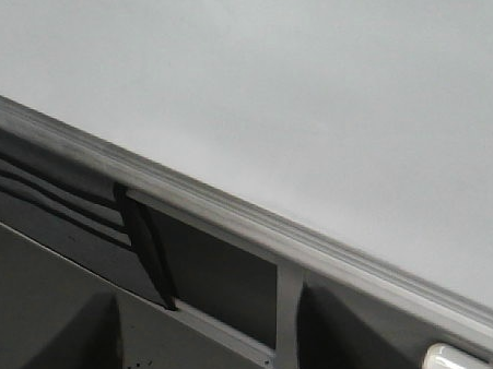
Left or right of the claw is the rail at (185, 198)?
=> left
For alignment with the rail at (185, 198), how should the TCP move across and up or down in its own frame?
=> left: 11 mm, down: 37 mm
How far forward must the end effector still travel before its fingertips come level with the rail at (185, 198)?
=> about 161 mm
